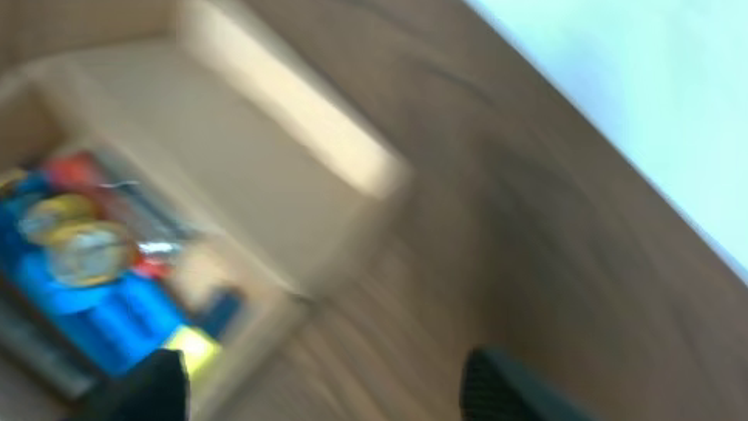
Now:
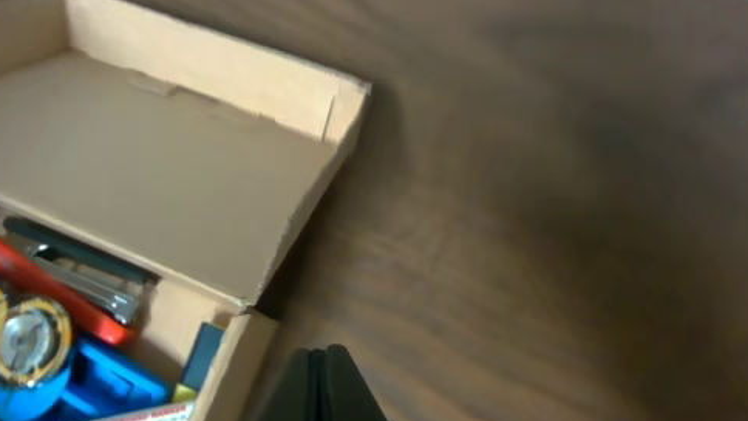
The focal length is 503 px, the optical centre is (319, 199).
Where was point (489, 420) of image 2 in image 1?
[391, 416]
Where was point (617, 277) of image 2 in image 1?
[504, 347]
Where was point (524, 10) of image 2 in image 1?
[508, 137]
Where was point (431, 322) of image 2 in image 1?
[374, 337]
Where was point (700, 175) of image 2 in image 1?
[578, 296]
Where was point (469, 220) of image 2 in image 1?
[422, 274]
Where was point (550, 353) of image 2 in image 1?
[445, 384]
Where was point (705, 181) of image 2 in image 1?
[579, 302]
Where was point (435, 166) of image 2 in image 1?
[412, 226]
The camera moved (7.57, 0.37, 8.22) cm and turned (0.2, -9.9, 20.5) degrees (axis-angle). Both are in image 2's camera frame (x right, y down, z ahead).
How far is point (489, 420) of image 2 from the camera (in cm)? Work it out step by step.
Same point in image 1: (391, 416)
Lens distortion: small
Corrected for the turn = (391, 416) rotated by (-0.2, 9.9, -20.5) degrees = (559, 373)
Disparity in x = 559 − 489 = 70 px
Pixels from centre = 559 − 319 = 240 px
Depth = (focal length × move right − pixels from centre × move ahead) ÷ disparity = (503 × 7.57 − 240 × 8.22) ÷ 70 = (3807.71 − 1972.8) ÷ 70 = 1834.91 ÷ 70 = 26.2 cm
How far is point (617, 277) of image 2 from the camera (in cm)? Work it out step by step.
Same point in image 1: (504, 347)
Lens distortion: small
Corrected for the turn = (504, 347) rotated by (-0.2, 9.9, -20.5) degrees = (655, 265)
Disparity in x = 655 − 617 = 38 px
Pixels from centre = 655 − 319 = 336 px
Depth = (focal length × move right − pixels from centre × move ahead) ÷ disparity = (503 × 7.57 − 336 × 8.22) ÷ 38 = (3807.71 − 2761.92) ÷ 38 = 1045.79 ÷ 38 = 27.5 cm
